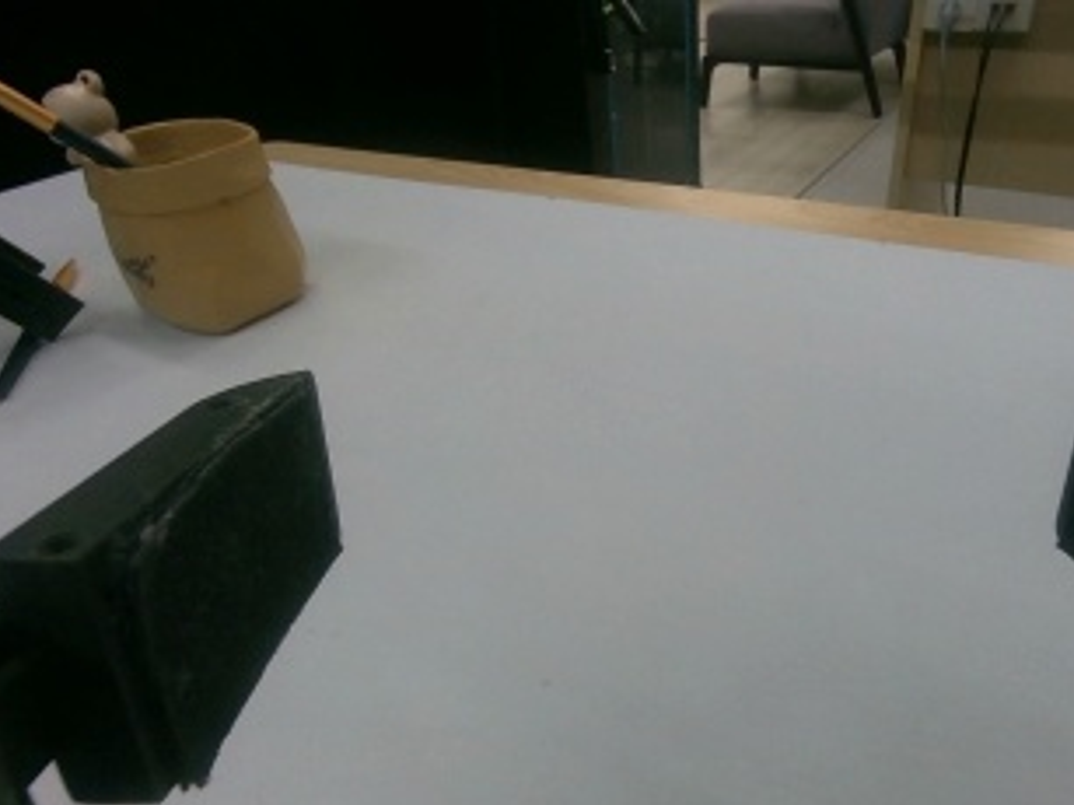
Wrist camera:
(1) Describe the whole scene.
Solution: A tan, folded-rim container stands towards the left of a mostly empty, pale surface with a wooden edge, with an orange and black stick and a beige rounded object at its top. Dark gripper parts show at the left and right edges of the view. Behind the surface are a dark area, part of a grey seat on a light floor, and cables hanging from a wall socket.
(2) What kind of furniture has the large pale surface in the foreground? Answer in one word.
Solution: Table
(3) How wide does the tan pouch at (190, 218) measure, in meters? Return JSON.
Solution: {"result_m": 0.072}
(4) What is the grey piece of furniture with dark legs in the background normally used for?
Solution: It is normally used for sitting on.
